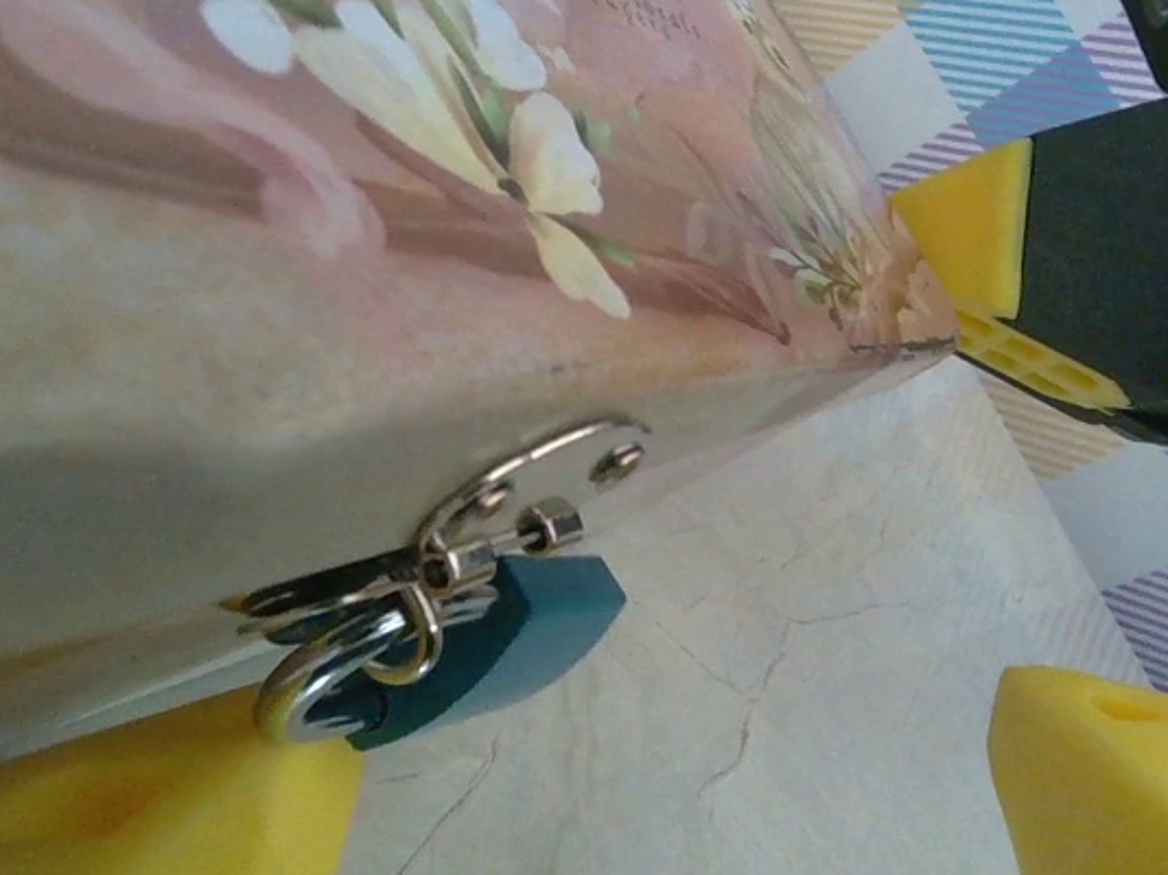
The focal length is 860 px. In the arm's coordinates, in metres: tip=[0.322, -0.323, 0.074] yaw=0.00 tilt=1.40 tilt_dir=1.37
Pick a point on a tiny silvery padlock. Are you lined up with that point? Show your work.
Tiny silvery padlock: at (466, 561)
Where the gripper would land if lowered straight down: (372, 846)
Gap right in the image ≈ -0.035 m (as if seen from straight overhead; perspective puts the point's pixel right of the landing spot)
Gap up in the image ≈ -0.002 m
Image right, in the arm's axes = (cos(yaw), sin(yaw)) = (cos(0.00), sin(0.00)) = (1.000, 0.000)
Image up, in the arm's axes = (-sin(yaw), cos(yaw)) = (0.000, 1.000)
Move = gap right × image right + gap up × image up = -0.035 × (1.000, 0.000) + (-0.002) × (0.000, 1.000) = (-0.035, -0.002) m
Target = tip + move = (0.322, -0.323) + (-0.035, -0.002) = (0.287, -0.325) m
Length of the move = √((-0.035)² + (-0.002)²) = 0.035 m
Lined up (within 0.02 m)? 0.035 ≥ 0.02, so no
